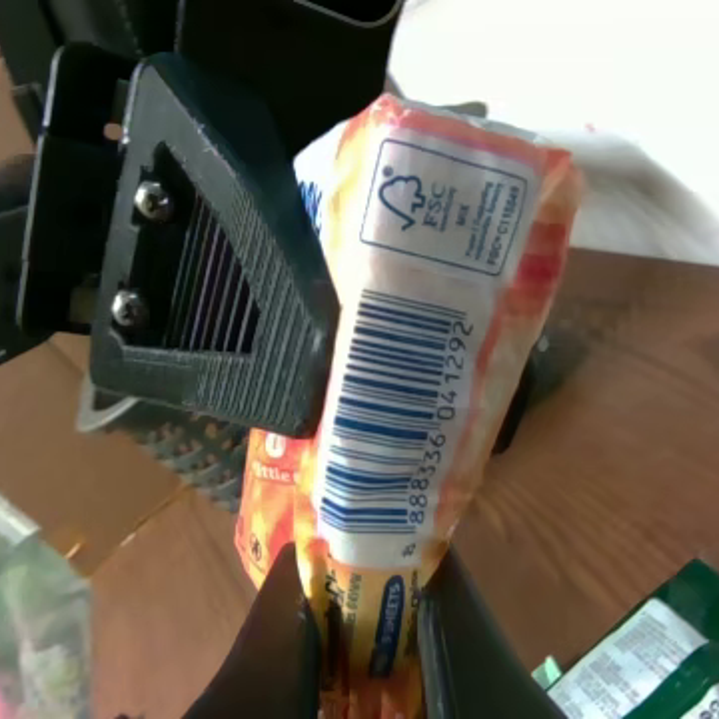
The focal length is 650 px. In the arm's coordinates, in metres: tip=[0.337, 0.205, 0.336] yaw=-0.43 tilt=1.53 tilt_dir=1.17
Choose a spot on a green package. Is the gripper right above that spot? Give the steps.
Green package: pixel (714, 656)
Spot straight below the gripper: below the picture
Offset right in the picture ≈ 0.037 m
Offset up in the picture ≈ 0.167 m
Picture right, in the arm's axes = (cos(yaw), sin(yaw)) = (cos(-0.43), sin(-0.43)) = (0.909, -0.417)
Picture up, in the arm's axes = (-sin(yaw), cos(yaw)) = (0.417, 0.909)
Move = offset right · picture right + offset up · picture up = 0.037 · (0.909, -0.417) + 0.167 · (0.417, 0.909) = (0.103, 0.136) m
Target = tip + move = (0.337, 0.205) + (0.103, 0.136) = (0.440, 0.341) m
Distance to move = √(0.103² + 0.136²) = 0.171 m
Lined up (within 0.02 m)? 0.171 ≥ 0.02, so no
